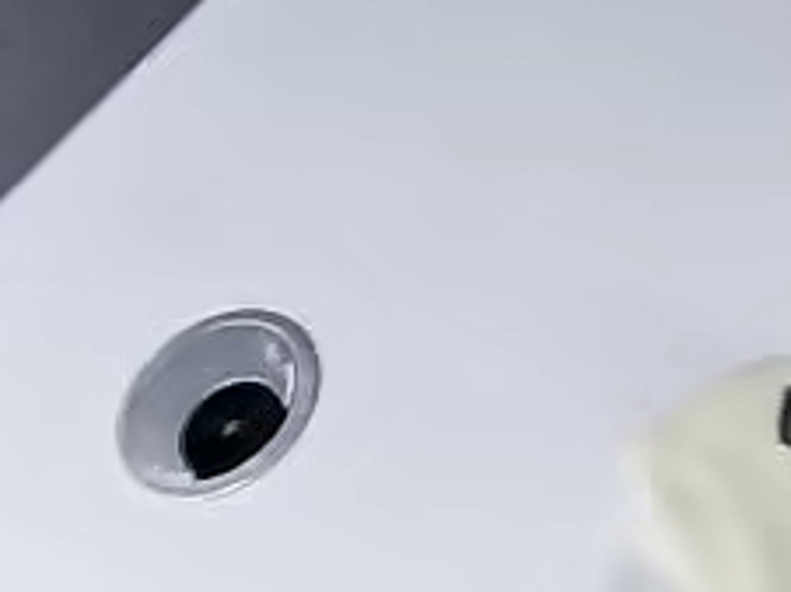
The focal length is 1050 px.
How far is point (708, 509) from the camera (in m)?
0.220
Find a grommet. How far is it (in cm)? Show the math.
Location: (218, 404)
Endpoints: (142, 482), (298, 326)
Apparent size = √((298 − 142)² + (482 − 326)²) = 221 px
Physical size ≈ 6.1 cm
Distance = focal length × physical size / apparent size = 1050 × 6.1 / 221 = 29.0 cm
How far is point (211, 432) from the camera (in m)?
0.289
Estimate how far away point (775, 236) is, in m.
0.256
